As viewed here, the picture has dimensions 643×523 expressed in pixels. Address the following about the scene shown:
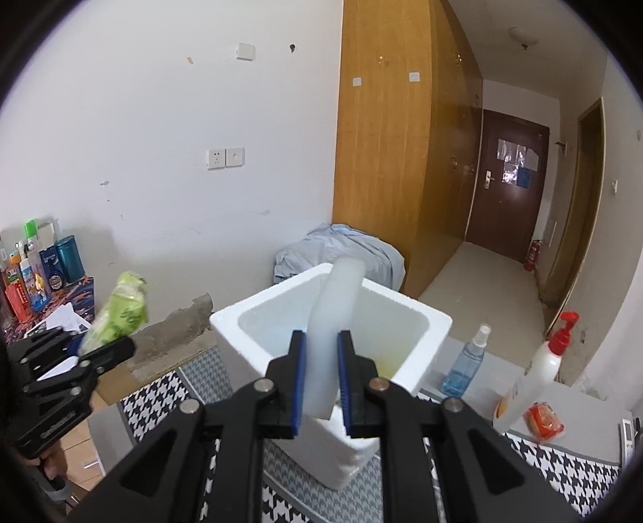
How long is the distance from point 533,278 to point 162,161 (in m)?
3.773

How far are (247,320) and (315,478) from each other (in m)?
0.201

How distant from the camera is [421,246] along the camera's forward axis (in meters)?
1.463

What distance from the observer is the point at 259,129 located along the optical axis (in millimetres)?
977

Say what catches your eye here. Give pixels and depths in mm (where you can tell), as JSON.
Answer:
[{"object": "counter", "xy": [563, 463]}, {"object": "white foam strip", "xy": [330, 322], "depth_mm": 132}, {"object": "white foam box", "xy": [295, 430]}]

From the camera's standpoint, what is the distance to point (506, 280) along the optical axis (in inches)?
88.44

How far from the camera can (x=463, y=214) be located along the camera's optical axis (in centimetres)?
256.9

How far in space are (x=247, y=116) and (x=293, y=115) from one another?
0.277m

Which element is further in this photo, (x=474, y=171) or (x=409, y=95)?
(x=474, y=171)

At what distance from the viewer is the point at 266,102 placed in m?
0.934

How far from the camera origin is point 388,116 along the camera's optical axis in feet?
3.648

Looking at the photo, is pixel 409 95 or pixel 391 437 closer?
pixel 391 437

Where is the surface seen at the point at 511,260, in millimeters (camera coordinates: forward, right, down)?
(2780, 2744, -194)

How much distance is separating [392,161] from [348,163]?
0.295 metres

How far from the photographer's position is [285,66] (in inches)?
35.32

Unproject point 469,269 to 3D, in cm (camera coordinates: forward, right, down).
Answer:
(241.5, 165.5, -4.7)

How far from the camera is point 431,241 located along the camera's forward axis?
63.91 inches

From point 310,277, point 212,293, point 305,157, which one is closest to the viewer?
point 310,277
